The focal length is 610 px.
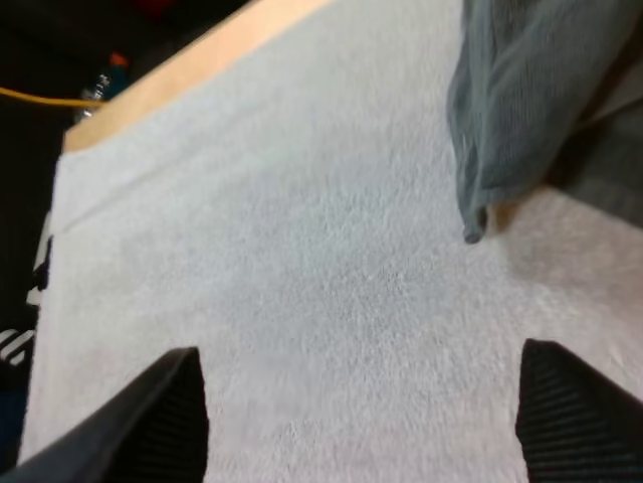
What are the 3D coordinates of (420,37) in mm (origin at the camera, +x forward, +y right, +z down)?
(406, 61, -141)

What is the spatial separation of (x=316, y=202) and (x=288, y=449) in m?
0.169

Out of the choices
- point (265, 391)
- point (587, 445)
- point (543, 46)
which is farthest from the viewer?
point (265, 391)

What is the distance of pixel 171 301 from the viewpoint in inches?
20.88

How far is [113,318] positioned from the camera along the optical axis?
0.588m

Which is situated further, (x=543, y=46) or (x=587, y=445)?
(x=543, y=46)

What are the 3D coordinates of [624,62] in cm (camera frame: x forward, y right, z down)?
(28.6, 13.7, -8.7)

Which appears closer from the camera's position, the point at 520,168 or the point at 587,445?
the point at 587,445

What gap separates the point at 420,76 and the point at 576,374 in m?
0.332

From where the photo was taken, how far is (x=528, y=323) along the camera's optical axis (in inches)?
12.41

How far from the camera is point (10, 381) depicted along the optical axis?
3.429 feet

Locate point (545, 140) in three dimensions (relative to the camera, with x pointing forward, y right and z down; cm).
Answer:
(27.4, 9.6, -4.9)

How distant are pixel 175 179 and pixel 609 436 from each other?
520 millimetres

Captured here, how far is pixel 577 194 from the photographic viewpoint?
0.310 metres

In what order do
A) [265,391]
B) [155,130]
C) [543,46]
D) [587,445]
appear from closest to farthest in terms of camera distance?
1. [587,445]
2. [543,46]
3. [265,391]
4. [155,130]

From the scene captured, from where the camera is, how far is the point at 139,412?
8.5 centimetres

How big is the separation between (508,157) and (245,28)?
33.1 centimetres

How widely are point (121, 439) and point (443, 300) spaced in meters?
0.289

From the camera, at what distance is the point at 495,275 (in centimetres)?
33.4

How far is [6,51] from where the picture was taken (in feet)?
3.625

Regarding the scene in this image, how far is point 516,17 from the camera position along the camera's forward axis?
0.279 metres

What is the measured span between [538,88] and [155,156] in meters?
0.418

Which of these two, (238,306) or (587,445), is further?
(238,306)
